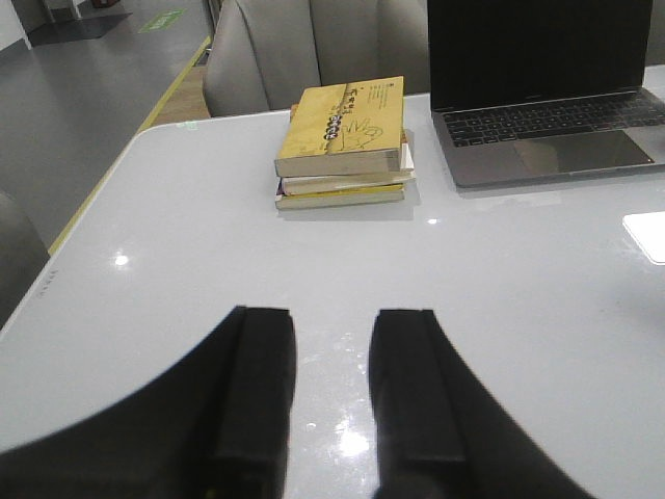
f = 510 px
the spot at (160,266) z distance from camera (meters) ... 0.553
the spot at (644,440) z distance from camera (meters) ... 0.337
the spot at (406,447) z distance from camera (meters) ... 0.072
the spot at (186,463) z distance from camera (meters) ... 0.067
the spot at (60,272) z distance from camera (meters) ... 0.566
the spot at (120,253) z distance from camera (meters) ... 0.583
